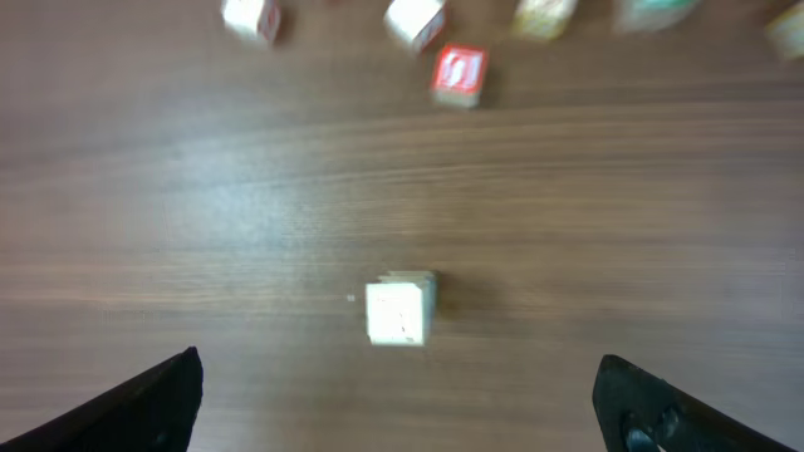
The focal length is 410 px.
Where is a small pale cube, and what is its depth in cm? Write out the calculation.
Position in the image: (403, 23)
Edge pixels: (387, 26), (442, 26)
Size in the image = 442 − 387 = 55 px
Physical size ≈ 4.3 cm
Distance from the camera = focal length × physical size / size in the image = 410 × 4.3 / 55 = 32.1 cm
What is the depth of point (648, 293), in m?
0.288
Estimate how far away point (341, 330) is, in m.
0.324
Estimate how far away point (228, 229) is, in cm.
34.4
